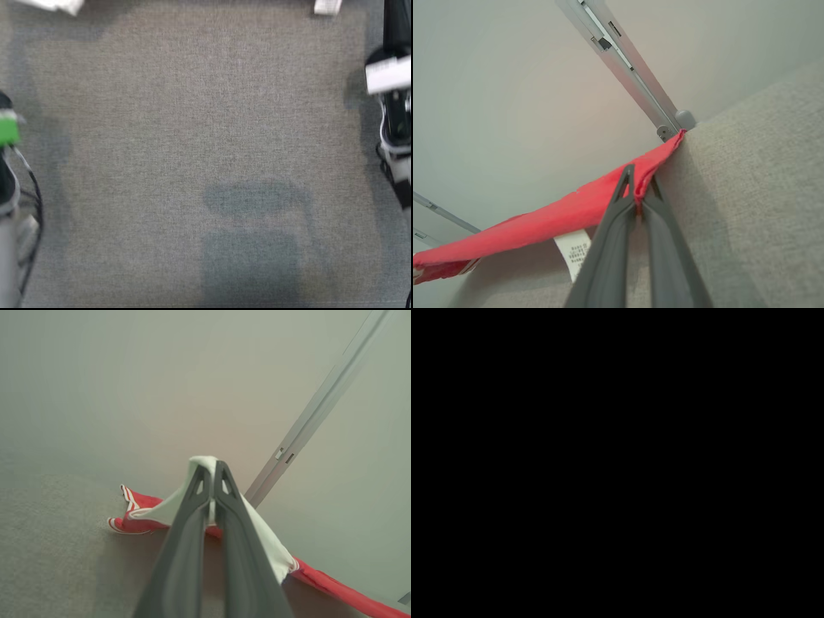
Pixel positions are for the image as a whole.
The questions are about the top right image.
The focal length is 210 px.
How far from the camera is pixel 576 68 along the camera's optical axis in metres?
0.505

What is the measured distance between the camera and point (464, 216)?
93.4 cm

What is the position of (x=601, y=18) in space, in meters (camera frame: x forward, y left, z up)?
(0.439, 0.034, 0.283)

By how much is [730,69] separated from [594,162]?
446mm

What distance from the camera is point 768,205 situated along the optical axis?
11.3 cm

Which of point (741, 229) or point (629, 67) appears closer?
point (741, 229)

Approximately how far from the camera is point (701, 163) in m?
0.176

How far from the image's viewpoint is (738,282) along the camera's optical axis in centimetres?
9.6

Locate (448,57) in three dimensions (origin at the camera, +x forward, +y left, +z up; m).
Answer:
(0.524, 0.418, 0.238)

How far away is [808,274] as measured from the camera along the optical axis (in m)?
0.081

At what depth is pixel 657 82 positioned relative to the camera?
501 millimetres

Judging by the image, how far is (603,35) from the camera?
0.456 m

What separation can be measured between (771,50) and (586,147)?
0.516 m

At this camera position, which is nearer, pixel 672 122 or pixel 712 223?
pixel 712 223

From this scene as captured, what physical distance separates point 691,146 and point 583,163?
19.95 inches

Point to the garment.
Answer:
(537, 224)

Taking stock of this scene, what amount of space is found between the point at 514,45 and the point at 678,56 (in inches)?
14.68

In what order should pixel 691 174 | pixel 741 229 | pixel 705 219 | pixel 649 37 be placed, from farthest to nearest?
pixel 649 37 → pixel 691 174 → pixel 705 219 → pixel 741 229
